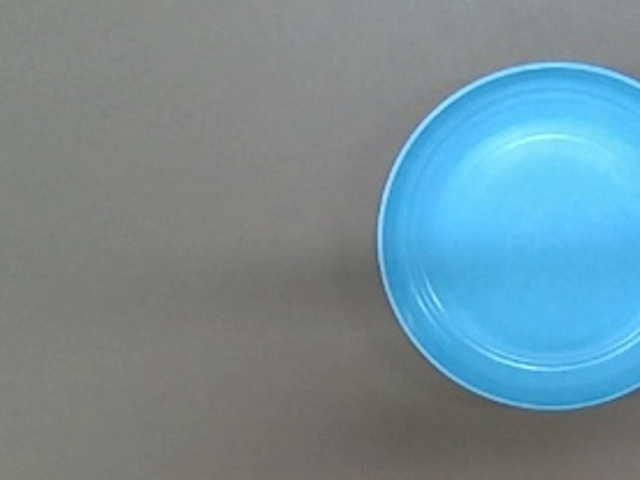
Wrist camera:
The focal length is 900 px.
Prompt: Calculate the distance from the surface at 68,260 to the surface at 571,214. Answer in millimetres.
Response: Roughly 298 mm.

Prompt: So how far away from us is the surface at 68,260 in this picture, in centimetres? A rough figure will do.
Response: 57 cm, roughly.

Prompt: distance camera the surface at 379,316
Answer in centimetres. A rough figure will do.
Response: Roughly 54 cm.

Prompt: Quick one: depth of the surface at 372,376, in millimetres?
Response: About 547 mm from the camera.

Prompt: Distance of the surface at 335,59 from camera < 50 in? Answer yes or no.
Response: yes

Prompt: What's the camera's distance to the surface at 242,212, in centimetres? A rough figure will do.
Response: 54 cm from the camera.

